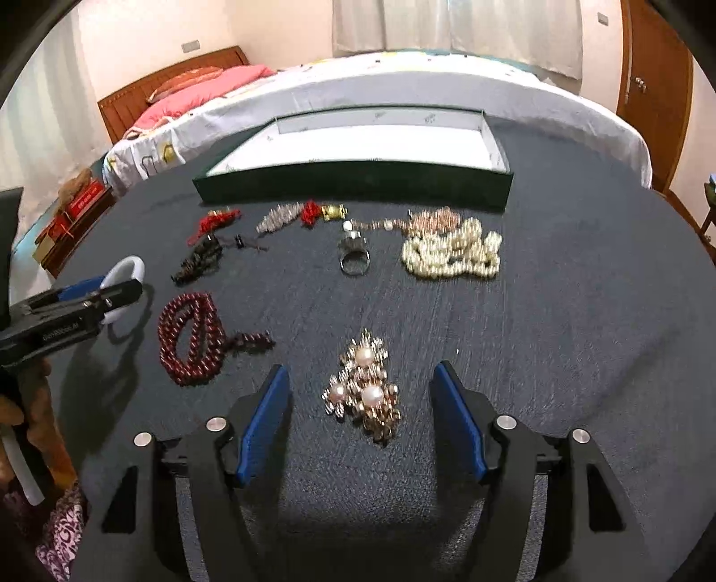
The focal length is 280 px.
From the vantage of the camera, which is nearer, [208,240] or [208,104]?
[208,240]

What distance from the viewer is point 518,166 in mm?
249

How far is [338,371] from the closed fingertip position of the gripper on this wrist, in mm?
14

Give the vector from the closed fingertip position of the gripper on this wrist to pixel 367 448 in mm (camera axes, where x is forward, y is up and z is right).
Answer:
(-19, -30, 1)

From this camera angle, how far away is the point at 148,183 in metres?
0.427

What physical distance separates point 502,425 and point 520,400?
0.054 meters

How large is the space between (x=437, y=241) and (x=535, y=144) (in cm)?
32.2

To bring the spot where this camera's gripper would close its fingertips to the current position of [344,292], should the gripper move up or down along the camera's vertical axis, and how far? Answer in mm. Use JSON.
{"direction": "up", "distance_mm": 41}

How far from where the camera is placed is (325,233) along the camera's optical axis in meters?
0.203

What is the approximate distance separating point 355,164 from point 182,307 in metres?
0.174

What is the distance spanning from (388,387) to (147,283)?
0.793 ft

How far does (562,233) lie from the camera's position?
0.176m

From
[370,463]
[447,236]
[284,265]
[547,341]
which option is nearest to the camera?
[370,463]

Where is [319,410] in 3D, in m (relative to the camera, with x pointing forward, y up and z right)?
(0.123, -0.053, -0.020)

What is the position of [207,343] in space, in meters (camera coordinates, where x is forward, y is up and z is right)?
(0.150, -0.027, -0.096)

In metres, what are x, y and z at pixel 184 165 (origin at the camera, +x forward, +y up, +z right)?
(0.426, 0.276, -0.365)

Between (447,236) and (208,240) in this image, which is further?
(208,240)

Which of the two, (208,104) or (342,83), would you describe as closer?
(342,83)

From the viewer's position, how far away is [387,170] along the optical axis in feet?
0.657

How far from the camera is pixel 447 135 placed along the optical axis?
300mm

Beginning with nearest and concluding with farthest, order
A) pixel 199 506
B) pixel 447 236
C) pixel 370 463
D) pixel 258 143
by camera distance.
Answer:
pixel 199 506 < pixel 370 463 < pixel 447 236 < pixel 258 143

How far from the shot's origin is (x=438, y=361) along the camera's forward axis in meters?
0.131

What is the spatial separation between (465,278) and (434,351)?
0.176ft

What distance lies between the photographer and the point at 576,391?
105 mm

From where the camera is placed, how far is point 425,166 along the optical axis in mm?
188

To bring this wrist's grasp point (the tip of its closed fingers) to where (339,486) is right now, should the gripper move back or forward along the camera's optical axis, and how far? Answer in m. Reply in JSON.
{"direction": "back", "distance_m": 0.029}

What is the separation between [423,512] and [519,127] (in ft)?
1.791
